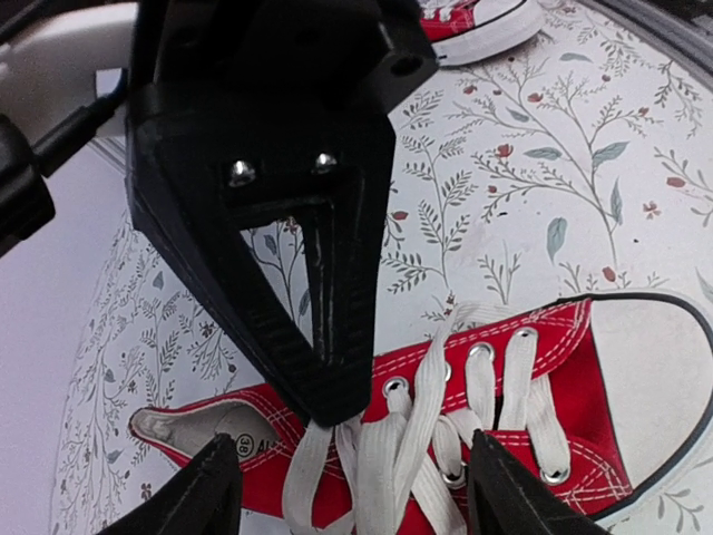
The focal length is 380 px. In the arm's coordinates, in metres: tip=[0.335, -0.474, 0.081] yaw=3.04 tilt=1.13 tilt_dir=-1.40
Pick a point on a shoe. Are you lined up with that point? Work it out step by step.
Shoe: at (593, 387)
Spot straight below the gripper: (382, 459)
Error right in the picture: about 0.066 m
Error up in the picture: about 0.014 m
Picture right, in the arm's axes = (cos(yaw), sin(yaw)) = (cos(3.04), sin(3.04)) = (-0.995, 0.101)
Picture up, in the arm's axes = (-sin(yaw), cos(yaw)) = (-0.101, -0.995)
Move = error right * picture right + error up * picture up = 0.066 * (-0.995, 0.101) + 0.014 * (-0.101, -0.995) = (-0.067, -0.007) m
Goal = tip + move = (0.335, -0.474) + (-0.067, -0.007) = (0.268, -0.481) m
Distance to move = sqrt((-0.067)^2 + (-0.007)^2) = 0.067 m
Lined up (within 0.02 m)? 0.067 >= 0.02, so no
